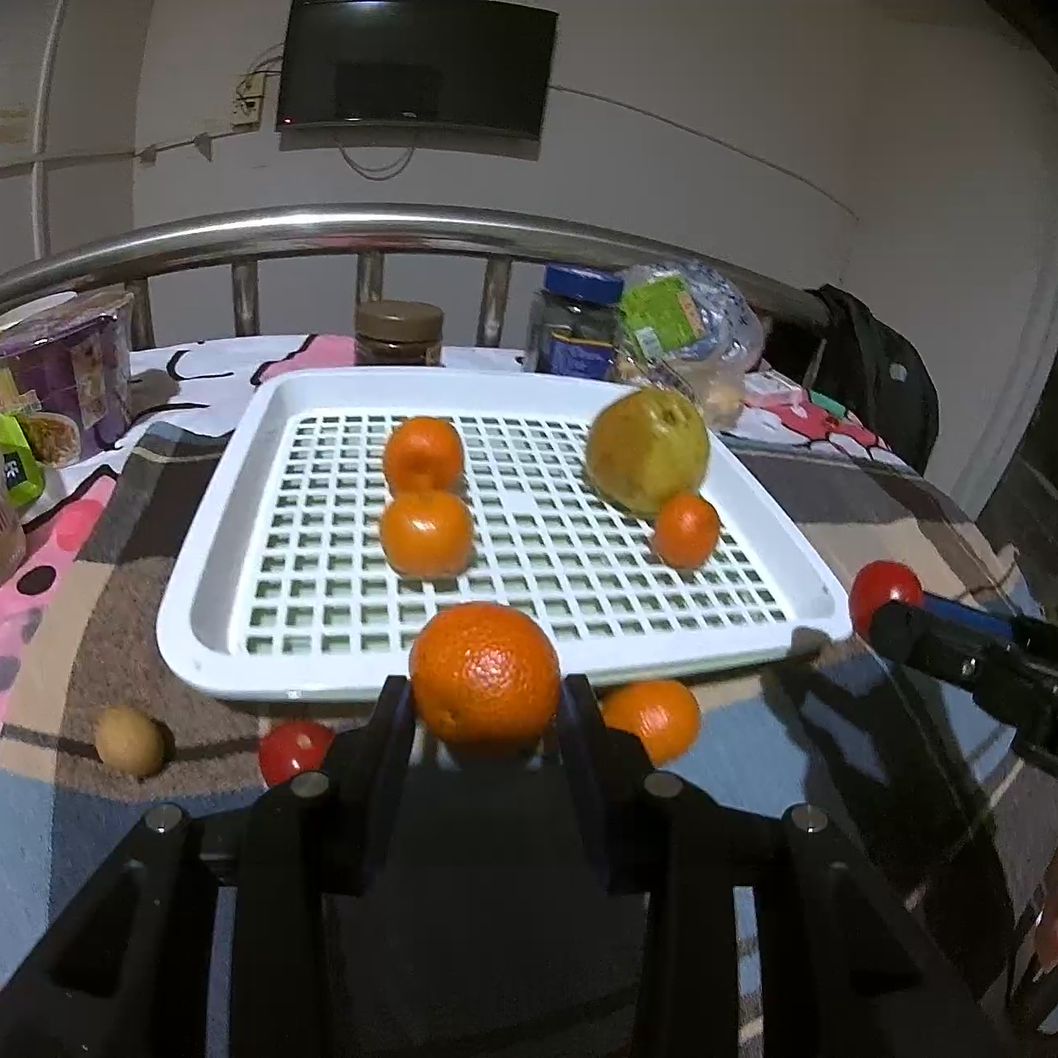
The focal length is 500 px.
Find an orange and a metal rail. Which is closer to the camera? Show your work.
Orange: at (484, 670), depth ≈ 10.7 cm
Metal rail: at (240, 240), depth ≈ 40.1 cm
Depths: 10.7 < 40.1
Closer: orange
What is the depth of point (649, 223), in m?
1.322
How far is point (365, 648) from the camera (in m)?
0.192
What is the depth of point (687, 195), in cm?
125.6
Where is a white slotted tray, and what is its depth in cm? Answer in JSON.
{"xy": [281, 601], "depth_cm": 19.8}
